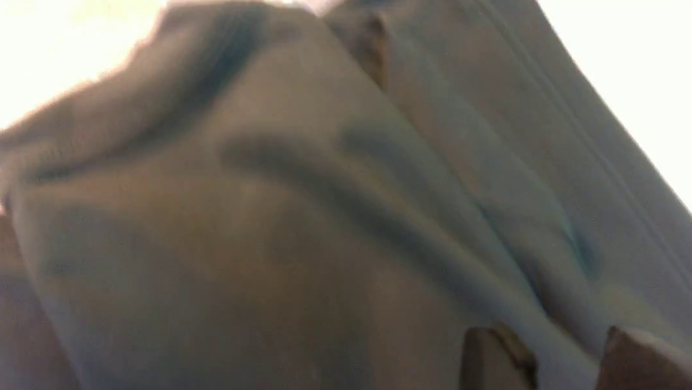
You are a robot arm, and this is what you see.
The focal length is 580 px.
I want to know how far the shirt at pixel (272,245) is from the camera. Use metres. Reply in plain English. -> Roughly 0.215 m from the viewpoint.
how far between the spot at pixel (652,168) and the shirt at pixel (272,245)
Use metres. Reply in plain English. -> Around 0.144 m.
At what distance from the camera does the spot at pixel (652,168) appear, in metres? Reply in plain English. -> I'd say 0.222 m.
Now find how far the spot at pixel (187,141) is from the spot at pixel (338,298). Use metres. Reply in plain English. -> About 0.084 m, straight-line.
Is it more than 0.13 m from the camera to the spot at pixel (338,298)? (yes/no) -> yes
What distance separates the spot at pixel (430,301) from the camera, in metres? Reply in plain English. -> It's about 0.213 m away.
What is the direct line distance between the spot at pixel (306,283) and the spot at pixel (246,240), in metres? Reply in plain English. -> That's roughly 0.027 m.
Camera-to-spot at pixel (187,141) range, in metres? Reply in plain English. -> It's about 0.226 m away.
